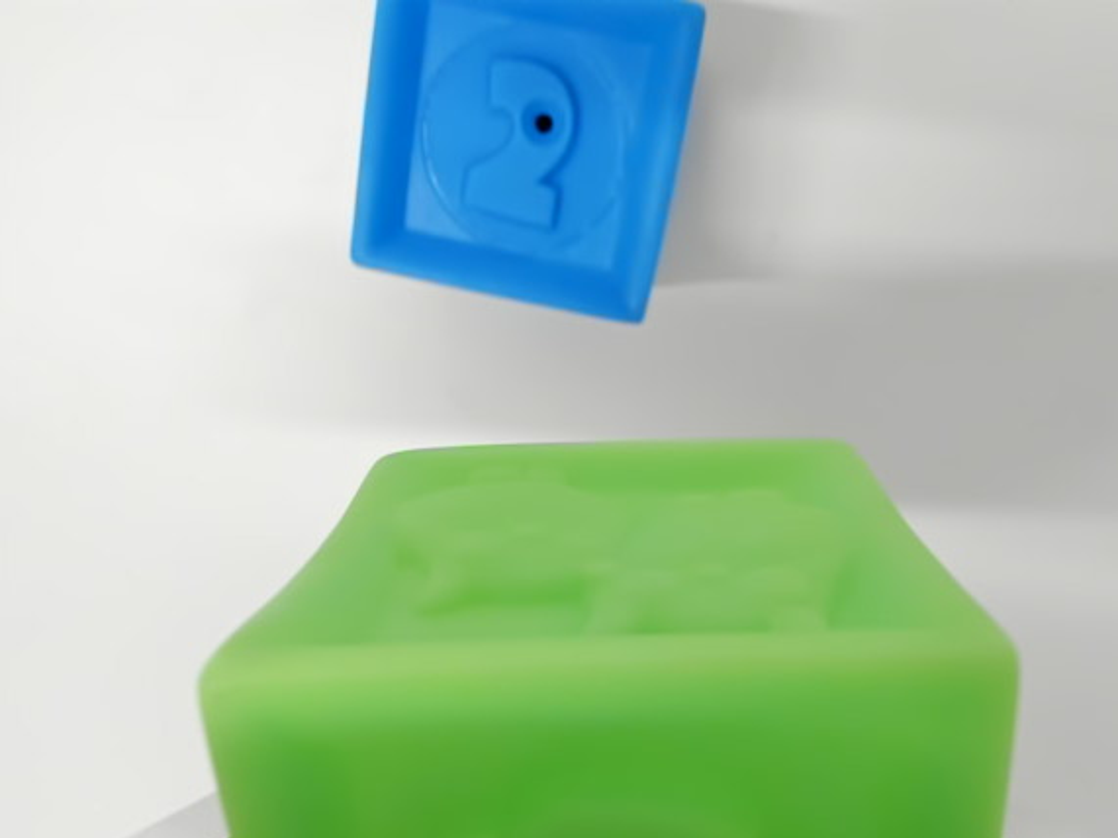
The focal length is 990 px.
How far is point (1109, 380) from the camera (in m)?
0.231
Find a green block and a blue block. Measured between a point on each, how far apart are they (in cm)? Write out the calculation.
Green block: pixel (594, 690), depth: about 7.4 cm
Blue block: pixel (529, 118), depth: about 16.9 cm
Gap across the image: about 7.8 cm
Depth gap = 16.9 - 7.4 = 9.5 cm
Straight-line distance = sqrt(gap across the image^2 + depth gap^2) = sqrt(7.8^2 + 9.5^2) = 12.3 cm
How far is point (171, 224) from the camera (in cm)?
22.4
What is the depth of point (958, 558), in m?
0.243
